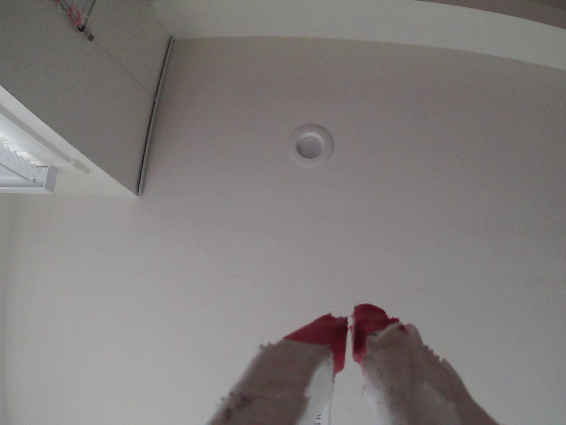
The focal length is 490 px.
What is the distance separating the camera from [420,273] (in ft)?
1.934

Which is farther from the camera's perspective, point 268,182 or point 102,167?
point 268,182

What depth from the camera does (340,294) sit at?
595 mm

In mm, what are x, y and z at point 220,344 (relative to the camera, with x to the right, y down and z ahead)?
(-81, 168, 597)

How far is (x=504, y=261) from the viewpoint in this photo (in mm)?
579

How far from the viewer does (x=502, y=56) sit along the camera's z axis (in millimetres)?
652

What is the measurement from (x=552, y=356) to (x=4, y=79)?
0.711 m

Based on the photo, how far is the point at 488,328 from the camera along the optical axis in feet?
1.837

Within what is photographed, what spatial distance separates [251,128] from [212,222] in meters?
0.141

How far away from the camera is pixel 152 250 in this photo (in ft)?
2.102

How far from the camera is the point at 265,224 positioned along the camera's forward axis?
2.067 feet

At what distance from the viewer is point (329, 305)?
59.3cm

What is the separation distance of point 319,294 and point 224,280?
0.123 meters

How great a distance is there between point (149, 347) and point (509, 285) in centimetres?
48.4

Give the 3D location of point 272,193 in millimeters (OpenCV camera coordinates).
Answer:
(-14, -25, 639)

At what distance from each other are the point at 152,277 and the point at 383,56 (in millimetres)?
456

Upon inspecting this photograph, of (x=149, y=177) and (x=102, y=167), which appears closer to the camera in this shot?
(x=102, y=167)

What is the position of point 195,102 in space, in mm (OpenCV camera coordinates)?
(-131, -163, 692)

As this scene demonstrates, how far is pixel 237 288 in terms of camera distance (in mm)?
613

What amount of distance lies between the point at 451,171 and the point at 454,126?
2.69 inches
